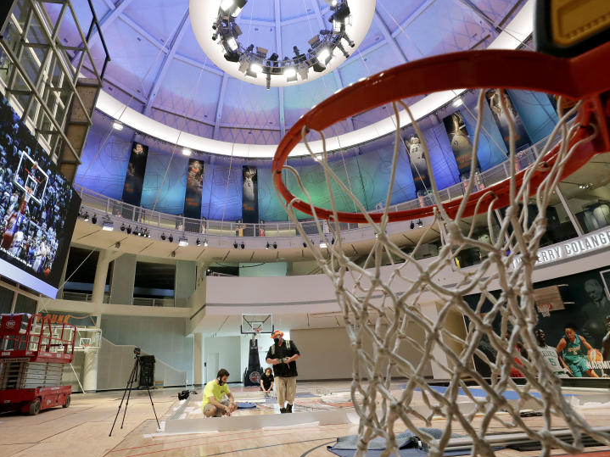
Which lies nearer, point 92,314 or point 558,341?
point 558,341

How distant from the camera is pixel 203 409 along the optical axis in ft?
18.1

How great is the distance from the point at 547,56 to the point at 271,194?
18.2 meters

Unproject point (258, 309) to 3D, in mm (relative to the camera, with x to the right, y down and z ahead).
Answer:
(-1864, 3137, 14518)

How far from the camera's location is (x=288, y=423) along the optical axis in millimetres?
5181

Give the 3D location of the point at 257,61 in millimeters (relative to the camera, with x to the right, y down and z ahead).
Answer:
(-1473, -5042, 11288)

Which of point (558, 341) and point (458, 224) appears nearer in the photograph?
point (458, 224)

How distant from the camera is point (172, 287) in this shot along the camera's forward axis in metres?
22.7

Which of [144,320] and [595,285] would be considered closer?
[595,285]

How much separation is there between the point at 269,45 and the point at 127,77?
606cm

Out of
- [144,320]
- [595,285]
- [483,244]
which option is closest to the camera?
[483,244]

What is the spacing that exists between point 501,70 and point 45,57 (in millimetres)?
10380

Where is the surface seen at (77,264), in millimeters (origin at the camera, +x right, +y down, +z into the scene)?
(-12313, 1973, 19256)

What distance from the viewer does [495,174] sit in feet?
46.3

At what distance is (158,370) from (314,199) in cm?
1072

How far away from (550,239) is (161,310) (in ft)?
51.8

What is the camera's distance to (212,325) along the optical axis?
15817 millimetres

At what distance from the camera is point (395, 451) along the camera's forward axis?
1497 mm

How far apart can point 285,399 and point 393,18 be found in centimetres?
1419

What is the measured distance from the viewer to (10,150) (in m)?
6.16

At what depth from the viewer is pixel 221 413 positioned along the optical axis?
5.65 meters

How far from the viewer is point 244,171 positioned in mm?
19342

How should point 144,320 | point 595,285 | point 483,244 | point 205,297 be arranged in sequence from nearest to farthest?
1. point 483,244
2. point 595,285
3. point 205,297
4. point 144,320
